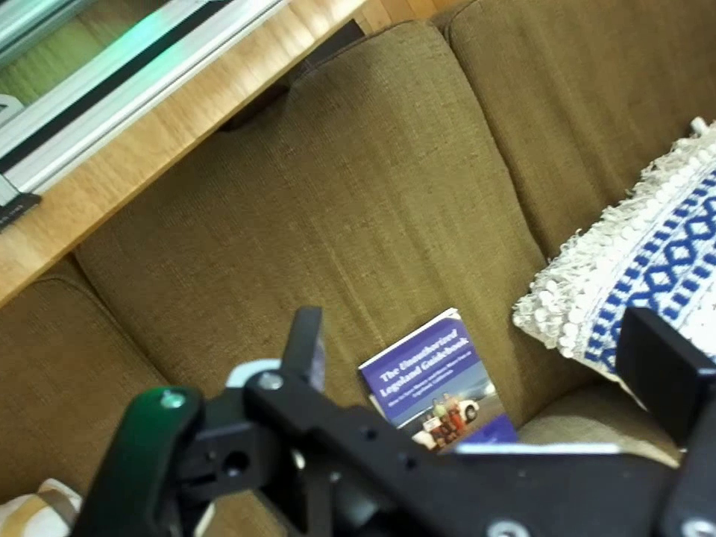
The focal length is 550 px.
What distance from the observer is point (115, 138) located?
0.390 meters

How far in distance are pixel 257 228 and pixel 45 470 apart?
364 millimetres

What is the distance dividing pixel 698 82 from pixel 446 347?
0.573 metres

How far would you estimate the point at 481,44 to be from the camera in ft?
2.421

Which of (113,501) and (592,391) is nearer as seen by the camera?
(113,501)

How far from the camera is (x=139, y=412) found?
0.104 metres

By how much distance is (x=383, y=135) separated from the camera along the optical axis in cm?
69.2

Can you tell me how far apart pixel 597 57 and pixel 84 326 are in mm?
765

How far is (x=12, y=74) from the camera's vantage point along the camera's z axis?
1.187 ft

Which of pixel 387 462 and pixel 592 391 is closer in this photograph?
pixel 387 462

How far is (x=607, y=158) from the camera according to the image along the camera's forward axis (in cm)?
80.6

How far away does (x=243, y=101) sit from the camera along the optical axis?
16.56 inches

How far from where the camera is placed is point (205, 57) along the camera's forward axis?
0.399m

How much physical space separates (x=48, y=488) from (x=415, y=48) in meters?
0.685

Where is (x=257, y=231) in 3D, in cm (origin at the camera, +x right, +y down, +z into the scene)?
(-12.0, -4.4, 65.8)

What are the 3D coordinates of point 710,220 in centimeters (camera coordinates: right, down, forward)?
(46.9, -6.4, 72.4)

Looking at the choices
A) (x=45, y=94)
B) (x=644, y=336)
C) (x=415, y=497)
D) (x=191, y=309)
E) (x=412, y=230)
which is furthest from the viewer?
(x=412, y=230)

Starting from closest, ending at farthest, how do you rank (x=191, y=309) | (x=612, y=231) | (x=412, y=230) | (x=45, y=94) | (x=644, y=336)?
(x=644, y=336) → (x=45, y=94) → (x=191, y=309) → (x=412, y=230) → (x=612, y=231)

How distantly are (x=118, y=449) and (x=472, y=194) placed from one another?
694 mm

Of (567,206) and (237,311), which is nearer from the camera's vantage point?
(237,311)

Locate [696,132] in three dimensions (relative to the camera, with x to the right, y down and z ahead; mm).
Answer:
(523, -211, 842)

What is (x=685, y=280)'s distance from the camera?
0.685 m

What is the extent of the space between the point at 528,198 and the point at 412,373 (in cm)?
30.1
